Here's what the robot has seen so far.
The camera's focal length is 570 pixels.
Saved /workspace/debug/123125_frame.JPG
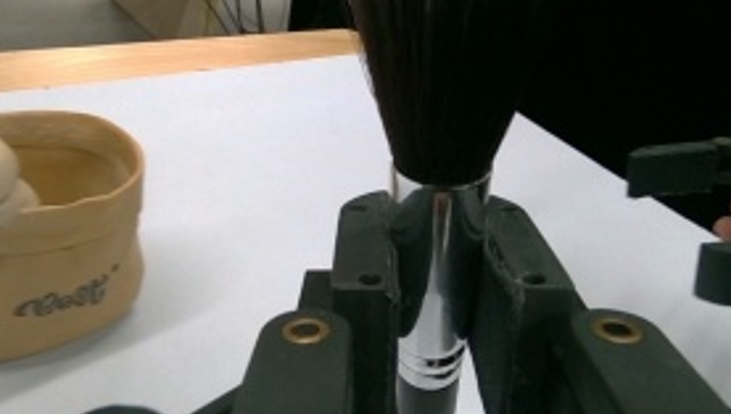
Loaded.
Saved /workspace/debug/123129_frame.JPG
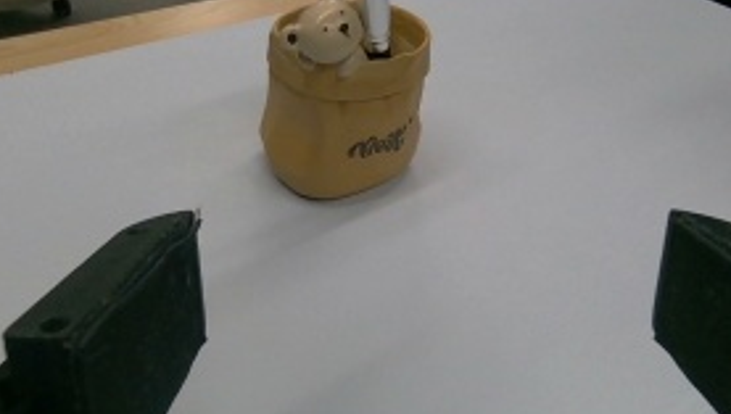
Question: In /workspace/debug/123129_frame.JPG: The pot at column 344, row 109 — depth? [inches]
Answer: 10.3 inches or so.

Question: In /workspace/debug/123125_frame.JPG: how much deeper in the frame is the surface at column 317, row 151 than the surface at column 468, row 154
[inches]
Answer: My estimate is 13.6 inches.

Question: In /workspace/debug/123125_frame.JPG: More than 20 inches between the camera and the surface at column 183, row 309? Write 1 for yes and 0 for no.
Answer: 0

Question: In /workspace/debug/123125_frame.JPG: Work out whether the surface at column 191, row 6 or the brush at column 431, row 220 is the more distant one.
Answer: I think the surface at column 191, row 6.

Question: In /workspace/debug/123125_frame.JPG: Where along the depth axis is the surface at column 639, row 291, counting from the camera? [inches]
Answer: The camera is 15.4 inches from the surface at column 639, row 291.

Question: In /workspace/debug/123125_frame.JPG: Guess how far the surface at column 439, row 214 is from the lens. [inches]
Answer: Close to 3.2 inches.

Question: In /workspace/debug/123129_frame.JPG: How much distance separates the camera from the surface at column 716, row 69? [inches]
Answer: Around 17.6 inches.

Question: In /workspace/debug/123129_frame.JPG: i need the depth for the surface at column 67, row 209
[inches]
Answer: Close to 11.0 inches.

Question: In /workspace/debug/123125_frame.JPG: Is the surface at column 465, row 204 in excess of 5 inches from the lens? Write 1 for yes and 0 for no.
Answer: 0

